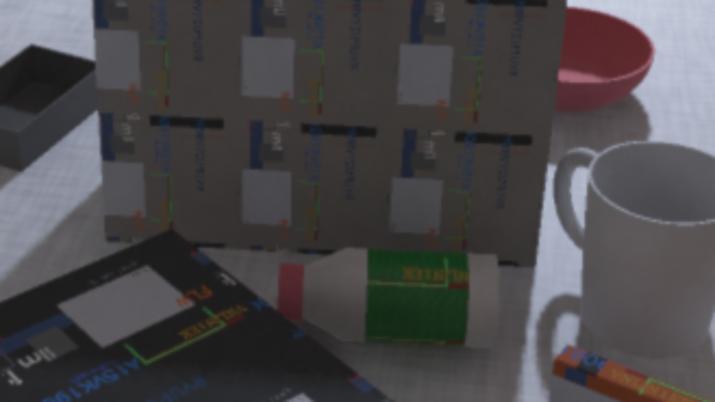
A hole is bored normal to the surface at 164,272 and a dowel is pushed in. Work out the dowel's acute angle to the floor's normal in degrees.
0°
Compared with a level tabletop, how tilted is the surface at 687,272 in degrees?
86°
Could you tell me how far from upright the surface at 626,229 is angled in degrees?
2°
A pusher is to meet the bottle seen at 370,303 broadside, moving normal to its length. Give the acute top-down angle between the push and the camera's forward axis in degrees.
1°
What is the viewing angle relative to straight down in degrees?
56°
